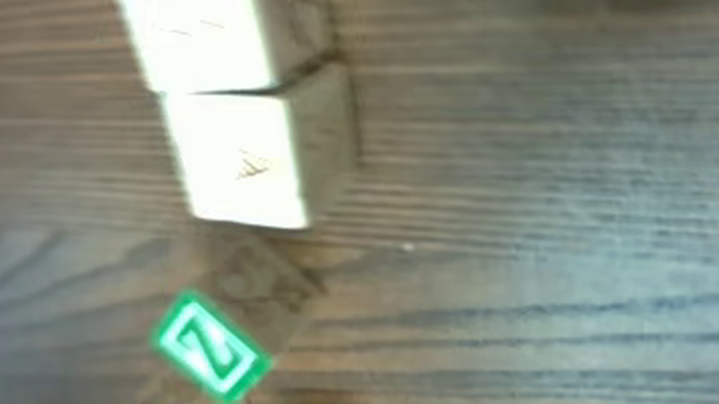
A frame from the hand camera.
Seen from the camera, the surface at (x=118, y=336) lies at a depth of 25 cm.
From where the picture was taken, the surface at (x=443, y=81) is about 15 cm away.
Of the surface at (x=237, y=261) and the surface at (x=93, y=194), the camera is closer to the surface at (x=237, y=261).
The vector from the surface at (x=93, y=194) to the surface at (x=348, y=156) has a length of 10 cm.
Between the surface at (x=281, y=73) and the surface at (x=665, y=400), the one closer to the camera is the surface at (x=281, y=73).
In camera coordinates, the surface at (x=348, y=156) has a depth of 16 cm.
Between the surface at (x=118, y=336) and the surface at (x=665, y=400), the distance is 19 cm.
